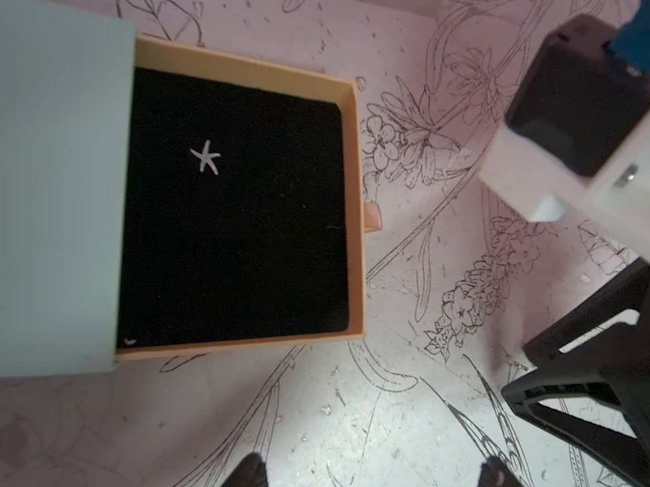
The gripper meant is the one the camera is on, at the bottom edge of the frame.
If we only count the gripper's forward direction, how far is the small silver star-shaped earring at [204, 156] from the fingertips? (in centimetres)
~6.6 centimetres
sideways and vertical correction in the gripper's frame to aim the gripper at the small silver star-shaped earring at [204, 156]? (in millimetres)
57 millimetres to the left, 61 millimetres up
